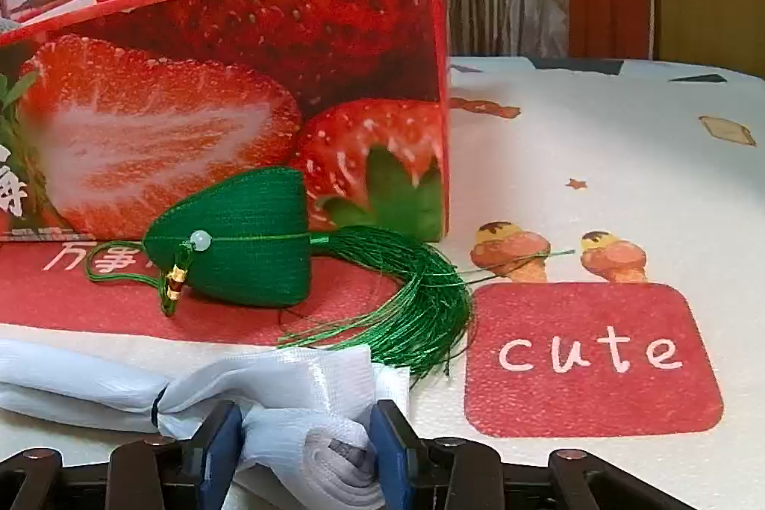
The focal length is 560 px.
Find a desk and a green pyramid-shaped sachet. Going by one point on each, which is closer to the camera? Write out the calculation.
Desk: pixel (666, 183), depth ≈ 27.0 cm
Green pyramid-shaped sachet: pixel (242, 252), depth ≈ 22.3 cm
Comparison: 22.3 < 27.0
Closer to the camera: green pyramid-shaped sachet
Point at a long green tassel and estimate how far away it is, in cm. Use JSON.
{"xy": [406, 304], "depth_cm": 22.3}
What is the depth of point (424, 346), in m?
0.20
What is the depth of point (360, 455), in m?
0.12
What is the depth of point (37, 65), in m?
0.24
